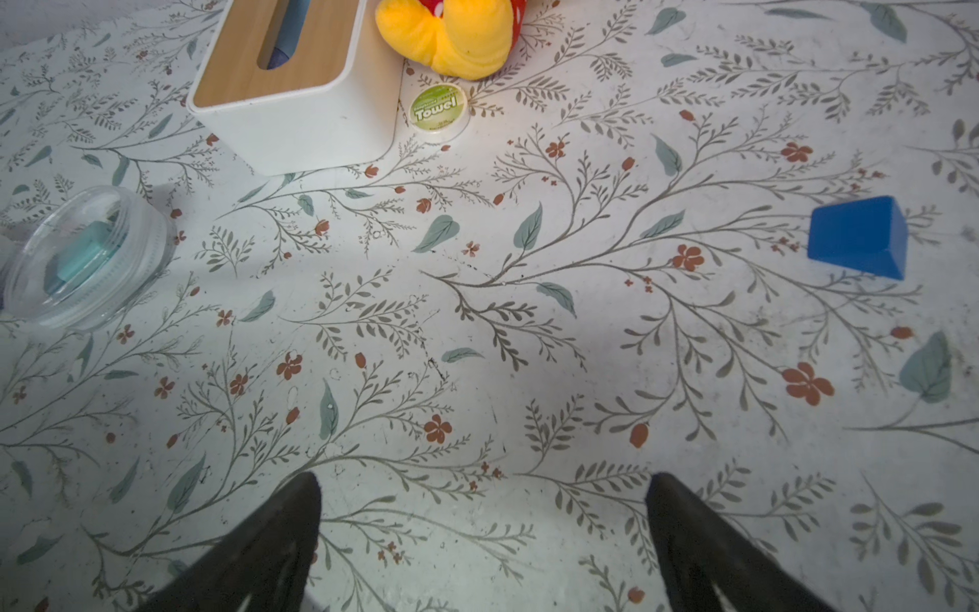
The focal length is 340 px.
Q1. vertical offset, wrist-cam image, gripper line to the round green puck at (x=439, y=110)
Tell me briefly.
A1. Estimate: 9.2 cm up.

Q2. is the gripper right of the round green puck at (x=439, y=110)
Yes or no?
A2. Yes.

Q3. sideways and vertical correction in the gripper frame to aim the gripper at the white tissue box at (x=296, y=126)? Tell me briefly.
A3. The gripper should go 13.1 cm left and 8.3 cm up.

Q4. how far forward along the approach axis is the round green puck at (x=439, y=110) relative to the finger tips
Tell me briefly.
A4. Still 22.3 cm.

